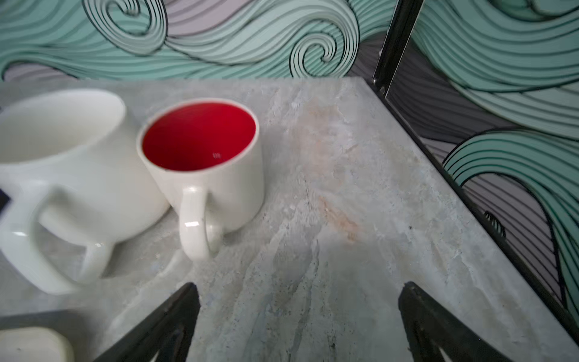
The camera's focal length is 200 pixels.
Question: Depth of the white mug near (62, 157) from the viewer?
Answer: 4.8 inches

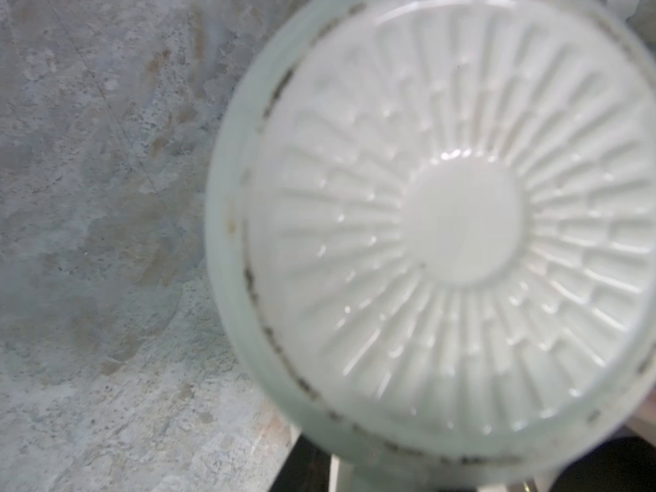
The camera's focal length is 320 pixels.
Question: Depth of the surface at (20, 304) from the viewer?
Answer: 6.2 inches

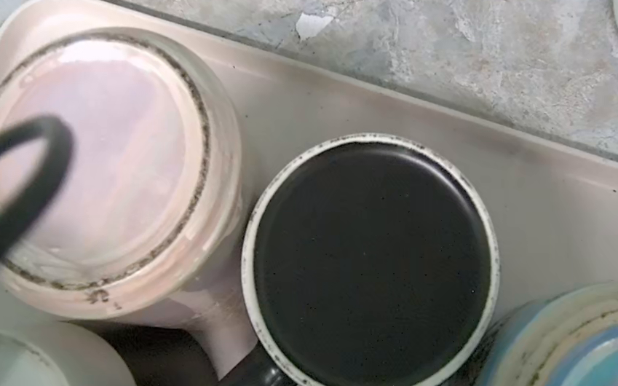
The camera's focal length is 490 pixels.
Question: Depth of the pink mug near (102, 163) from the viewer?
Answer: 6.0 inches

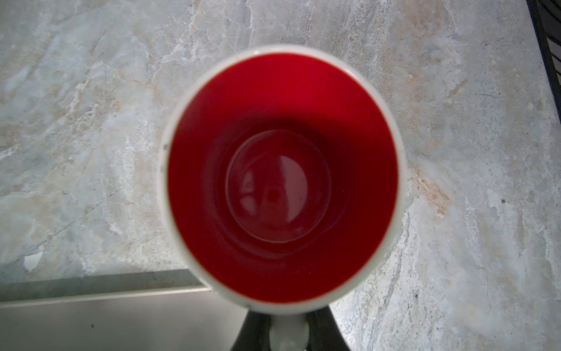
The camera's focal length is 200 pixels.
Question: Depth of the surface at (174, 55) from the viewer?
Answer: 8.6 inches

